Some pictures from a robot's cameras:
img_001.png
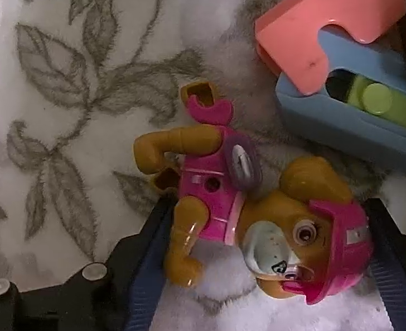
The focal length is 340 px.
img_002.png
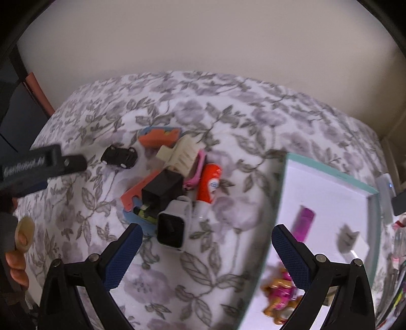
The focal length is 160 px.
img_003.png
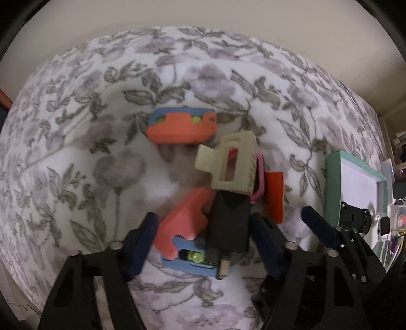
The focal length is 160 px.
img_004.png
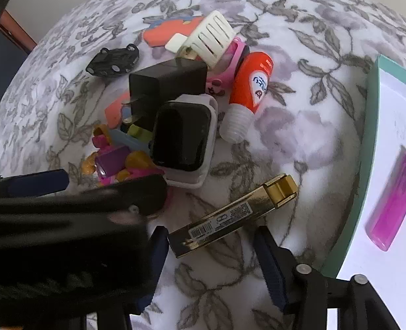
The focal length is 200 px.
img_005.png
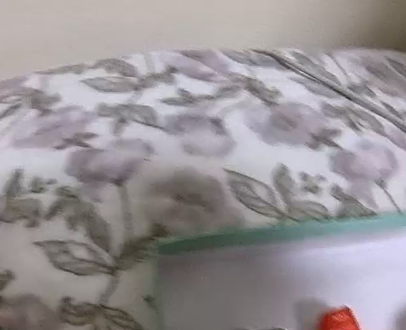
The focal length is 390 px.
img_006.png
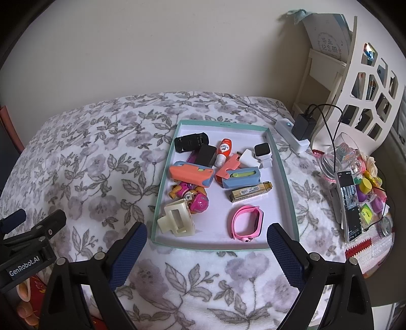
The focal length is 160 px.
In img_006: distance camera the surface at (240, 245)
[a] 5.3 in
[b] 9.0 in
[b]

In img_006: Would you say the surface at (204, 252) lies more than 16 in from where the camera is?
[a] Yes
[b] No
[b]

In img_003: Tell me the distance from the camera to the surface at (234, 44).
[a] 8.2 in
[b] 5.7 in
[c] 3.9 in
[a]

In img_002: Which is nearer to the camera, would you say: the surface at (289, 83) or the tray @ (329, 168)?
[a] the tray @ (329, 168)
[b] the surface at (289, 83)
[a]

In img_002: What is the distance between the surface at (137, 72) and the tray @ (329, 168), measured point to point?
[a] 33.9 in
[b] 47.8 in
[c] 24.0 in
[c]

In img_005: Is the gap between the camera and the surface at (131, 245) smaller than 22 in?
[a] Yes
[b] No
[a]

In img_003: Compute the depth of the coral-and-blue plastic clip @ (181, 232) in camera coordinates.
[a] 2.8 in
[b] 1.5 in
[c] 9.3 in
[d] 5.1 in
[d]

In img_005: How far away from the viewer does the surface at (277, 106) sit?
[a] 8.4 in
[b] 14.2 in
[b]

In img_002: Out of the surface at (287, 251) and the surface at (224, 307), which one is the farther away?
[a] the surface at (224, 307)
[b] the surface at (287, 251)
[a]

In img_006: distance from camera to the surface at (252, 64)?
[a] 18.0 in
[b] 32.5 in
[a]

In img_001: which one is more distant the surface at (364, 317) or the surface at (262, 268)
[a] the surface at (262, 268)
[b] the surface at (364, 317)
[b]

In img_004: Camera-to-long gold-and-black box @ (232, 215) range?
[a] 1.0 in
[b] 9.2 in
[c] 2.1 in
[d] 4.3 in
[d]

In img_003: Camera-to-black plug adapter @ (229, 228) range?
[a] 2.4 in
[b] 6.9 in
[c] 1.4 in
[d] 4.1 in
[d]

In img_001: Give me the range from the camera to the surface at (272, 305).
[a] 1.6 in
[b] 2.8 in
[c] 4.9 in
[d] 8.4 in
[c]

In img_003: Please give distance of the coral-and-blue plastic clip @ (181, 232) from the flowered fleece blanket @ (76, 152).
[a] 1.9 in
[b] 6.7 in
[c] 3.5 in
[b]

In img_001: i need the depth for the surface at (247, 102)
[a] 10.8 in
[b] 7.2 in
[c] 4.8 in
[c]

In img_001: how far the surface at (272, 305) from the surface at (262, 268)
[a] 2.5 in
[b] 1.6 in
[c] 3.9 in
[b]

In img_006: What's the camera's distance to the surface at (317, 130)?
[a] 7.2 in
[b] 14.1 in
[b]

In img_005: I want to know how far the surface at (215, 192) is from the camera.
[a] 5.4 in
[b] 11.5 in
[b]

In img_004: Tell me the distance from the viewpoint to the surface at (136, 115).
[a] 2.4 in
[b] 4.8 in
[b]

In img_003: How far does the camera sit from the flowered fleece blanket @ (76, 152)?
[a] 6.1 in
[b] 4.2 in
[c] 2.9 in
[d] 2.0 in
[a]

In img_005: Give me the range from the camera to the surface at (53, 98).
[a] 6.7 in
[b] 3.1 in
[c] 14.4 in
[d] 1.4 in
[c]

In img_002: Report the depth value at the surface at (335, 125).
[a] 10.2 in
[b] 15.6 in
[a]

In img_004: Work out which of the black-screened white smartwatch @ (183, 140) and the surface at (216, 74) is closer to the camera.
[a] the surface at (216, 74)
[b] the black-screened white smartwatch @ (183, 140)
[b]

